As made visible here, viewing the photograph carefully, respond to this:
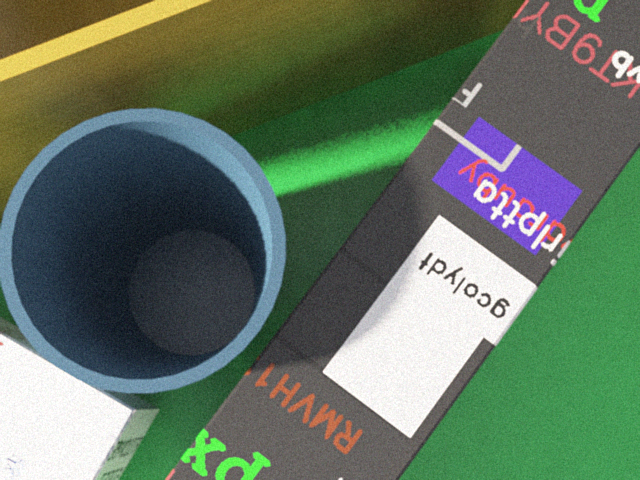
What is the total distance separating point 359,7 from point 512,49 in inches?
1.67

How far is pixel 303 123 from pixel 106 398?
0.114 meters

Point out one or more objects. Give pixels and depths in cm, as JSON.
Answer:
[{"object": "cup", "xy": [141, 250], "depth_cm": 35.4}]

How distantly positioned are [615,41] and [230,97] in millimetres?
110

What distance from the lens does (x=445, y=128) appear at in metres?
0.275

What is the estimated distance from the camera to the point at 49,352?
0.827 feet

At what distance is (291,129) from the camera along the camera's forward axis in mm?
368

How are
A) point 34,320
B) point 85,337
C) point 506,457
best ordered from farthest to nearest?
point 506,457 → point 85,337 → point 34,320

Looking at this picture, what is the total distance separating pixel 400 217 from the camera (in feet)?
0.893

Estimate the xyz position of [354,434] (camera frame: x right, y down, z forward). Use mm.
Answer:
(8, 46, 265)

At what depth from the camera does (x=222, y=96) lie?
32.1 cm

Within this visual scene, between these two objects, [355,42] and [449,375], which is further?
[355,42]

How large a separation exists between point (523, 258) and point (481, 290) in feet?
0.042

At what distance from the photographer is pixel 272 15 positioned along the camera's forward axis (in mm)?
274

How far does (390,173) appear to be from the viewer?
1.200 feet

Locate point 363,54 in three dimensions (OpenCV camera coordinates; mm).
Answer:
(13, -55, 336)

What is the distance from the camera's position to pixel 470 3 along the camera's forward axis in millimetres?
329

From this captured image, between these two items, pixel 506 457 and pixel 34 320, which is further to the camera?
pixel 506 457
